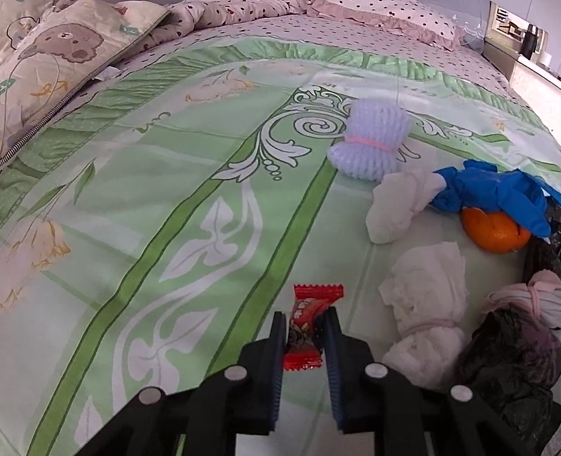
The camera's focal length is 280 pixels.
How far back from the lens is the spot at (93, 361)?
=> 12.6 centimeters.
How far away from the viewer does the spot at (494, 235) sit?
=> 17.2 centimeters.
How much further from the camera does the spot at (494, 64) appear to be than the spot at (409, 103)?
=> 54.8 centimeters.
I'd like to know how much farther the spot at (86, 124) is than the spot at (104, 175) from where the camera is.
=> 9.1 centimeters.
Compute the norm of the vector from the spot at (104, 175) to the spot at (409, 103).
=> 42.6 centimeters.
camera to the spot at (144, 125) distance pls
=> 31.1 centimeters.
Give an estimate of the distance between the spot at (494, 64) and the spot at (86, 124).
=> 163.4 centimeters.
